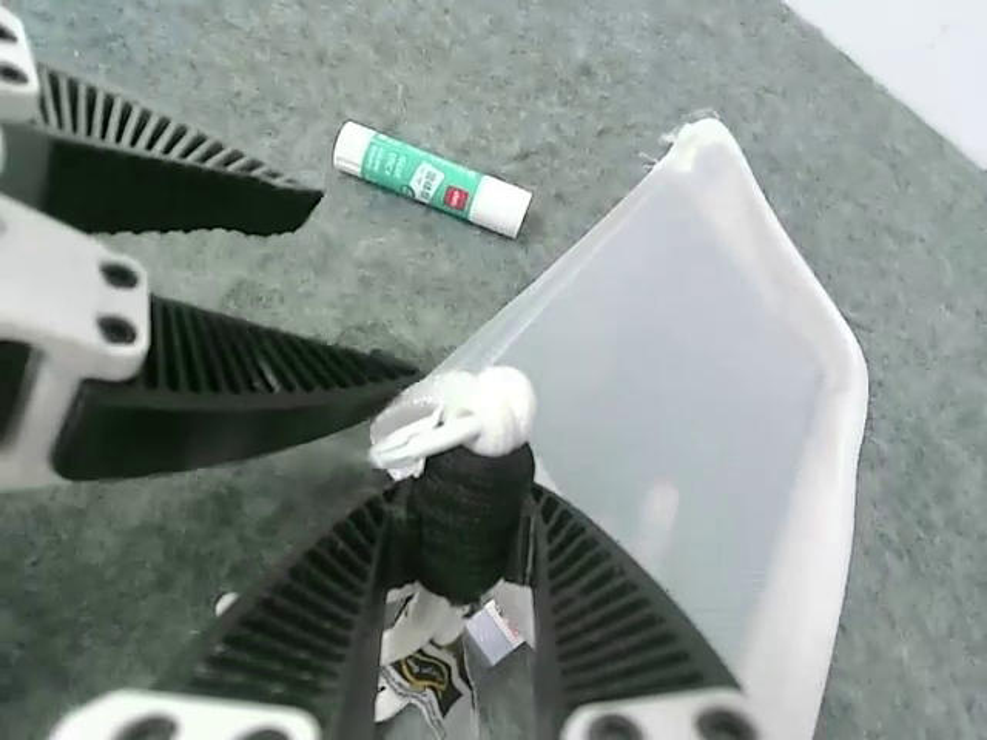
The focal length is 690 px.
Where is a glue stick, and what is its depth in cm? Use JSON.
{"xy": [367, 154], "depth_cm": 29.6}
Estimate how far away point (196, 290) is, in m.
0.262
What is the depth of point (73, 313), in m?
0.101
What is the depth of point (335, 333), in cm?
26.8
